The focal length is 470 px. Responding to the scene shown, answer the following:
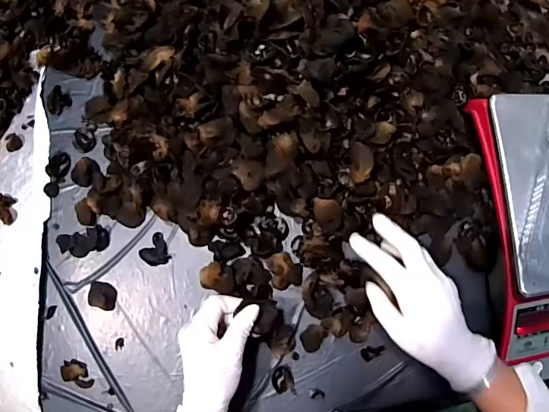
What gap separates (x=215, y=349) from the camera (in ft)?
1.411

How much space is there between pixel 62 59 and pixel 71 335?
1.125 ft

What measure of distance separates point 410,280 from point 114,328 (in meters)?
0.333

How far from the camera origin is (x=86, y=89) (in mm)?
572

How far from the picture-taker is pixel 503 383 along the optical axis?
0.370m

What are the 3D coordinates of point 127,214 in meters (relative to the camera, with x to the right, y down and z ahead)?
(-0.174, 0.011, 0.534)

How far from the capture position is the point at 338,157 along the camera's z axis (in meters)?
0.513

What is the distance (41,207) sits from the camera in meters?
0.537

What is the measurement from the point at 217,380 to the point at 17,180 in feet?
1.204

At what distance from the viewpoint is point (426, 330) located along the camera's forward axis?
1.308 ft

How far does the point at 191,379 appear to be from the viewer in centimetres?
42.8

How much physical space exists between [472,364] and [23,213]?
541 millimetres

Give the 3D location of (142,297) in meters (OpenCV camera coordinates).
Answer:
(-0.152, 0.104, 0.512)

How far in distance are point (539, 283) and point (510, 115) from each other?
0.600ft

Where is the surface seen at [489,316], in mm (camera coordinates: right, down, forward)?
(258, 139, 520)

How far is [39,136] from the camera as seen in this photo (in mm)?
561

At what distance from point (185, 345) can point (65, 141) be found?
0.307m

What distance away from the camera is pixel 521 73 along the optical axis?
54.8 centimetres
